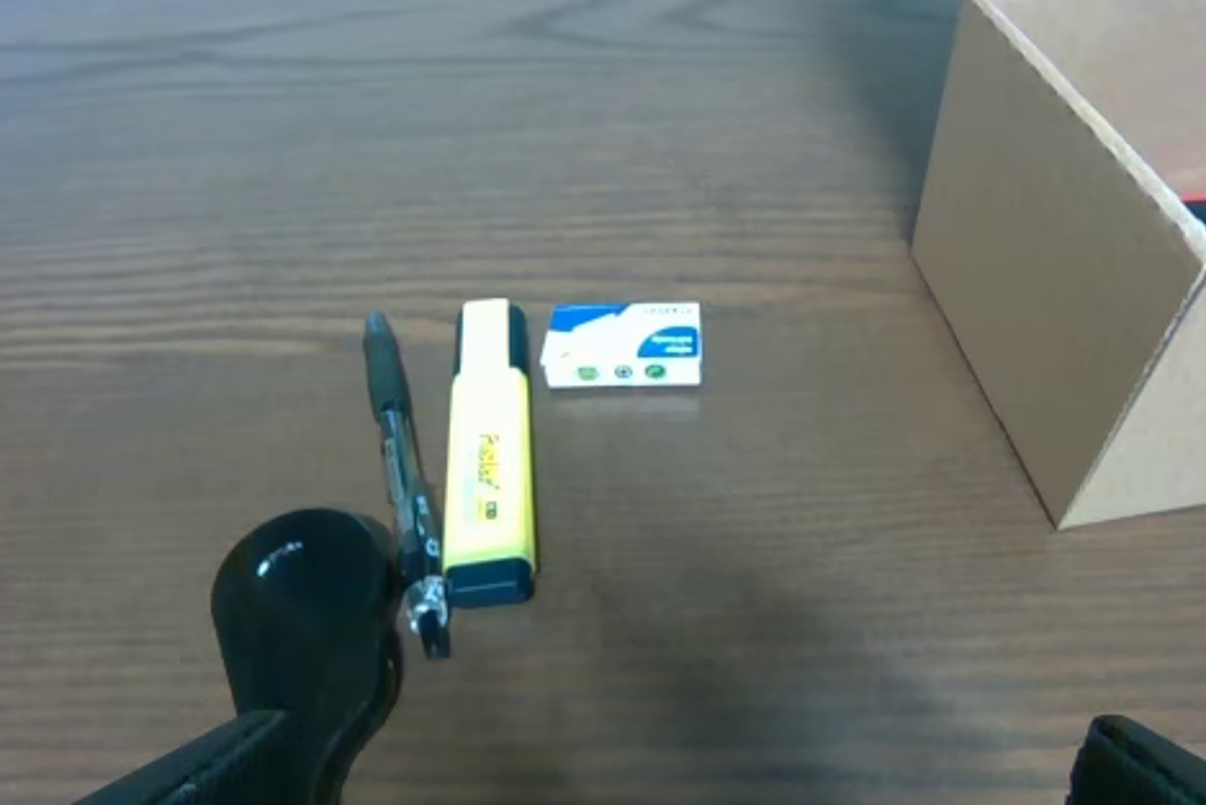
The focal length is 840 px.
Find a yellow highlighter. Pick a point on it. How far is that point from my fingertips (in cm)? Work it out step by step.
Where the fingertips would meet: at (673, 759), depth ≈ 9.5 cm
Yellow highlighter: at (487, 459), depth ≈ 25.0 cm
Ahead = object depth − fingertip depth = 25.0 − 9.5 = 15.5 cm
Right of the fingertips ≈ -5.7 cm
Down from the fingertips ≈ -3.5 cm
Distance = √(ahead² + right² + down²) = √(15.5² + (-5.7)² + (-3.5)²) = 16.9 cm
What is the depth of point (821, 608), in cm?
23.4
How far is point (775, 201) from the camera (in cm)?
35.0
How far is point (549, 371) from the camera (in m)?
0.280
